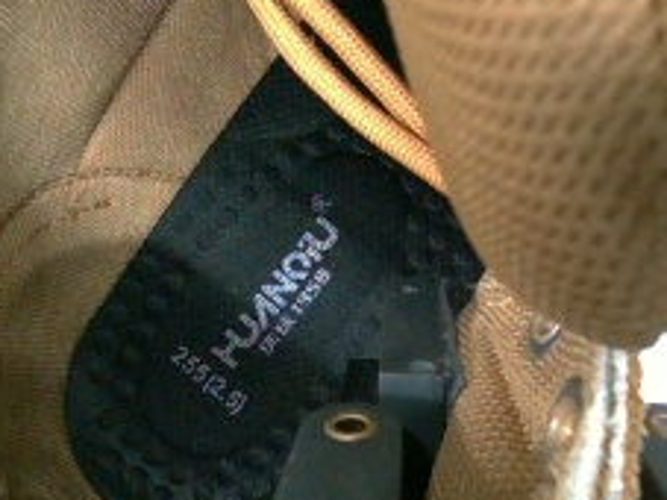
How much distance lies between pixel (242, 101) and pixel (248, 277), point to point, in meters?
0.04 m
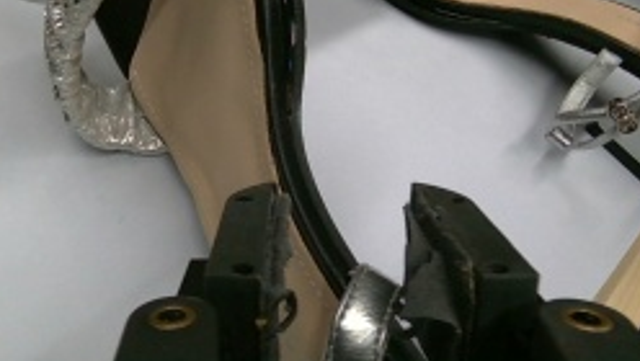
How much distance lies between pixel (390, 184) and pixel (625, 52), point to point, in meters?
0.13 m
